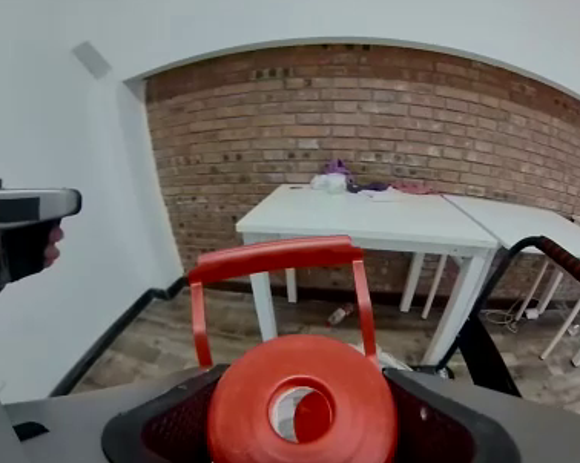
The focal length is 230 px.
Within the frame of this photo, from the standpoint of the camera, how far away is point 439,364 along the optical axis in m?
0.689

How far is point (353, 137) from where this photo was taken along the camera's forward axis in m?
1.067

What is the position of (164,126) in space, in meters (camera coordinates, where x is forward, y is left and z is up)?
(1.237, 0.727, 0.623)

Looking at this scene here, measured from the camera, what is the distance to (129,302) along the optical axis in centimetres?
132.4

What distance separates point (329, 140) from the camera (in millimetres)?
1097

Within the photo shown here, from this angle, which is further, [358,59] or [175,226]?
[175,226]

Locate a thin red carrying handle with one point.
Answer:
(273, 259)

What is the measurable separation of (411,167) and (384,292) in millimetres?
760

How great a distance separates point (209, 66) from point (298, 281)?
1327 millimetres

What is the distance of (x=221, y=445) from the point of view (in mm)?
67

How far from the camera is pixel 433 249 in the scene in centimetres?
61.3

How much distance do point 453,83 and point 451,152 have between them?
1.095ft

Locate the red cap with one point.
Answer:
[299,430]

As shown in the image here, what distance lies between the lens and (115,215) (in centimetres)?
123.0

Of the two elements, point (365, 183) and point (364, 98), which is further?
point (365, 183)

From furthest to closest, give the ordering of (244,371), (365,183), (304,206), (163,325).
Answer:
(163,325), (365,183), (304,206), (244,371)

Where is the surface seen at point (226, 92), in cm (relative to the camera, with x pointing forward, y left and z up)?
(110.3, 32.8, 71.4)

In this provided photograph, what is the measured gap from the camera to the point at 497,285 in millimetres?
1156

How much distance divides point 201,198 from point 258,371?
1.410 metres
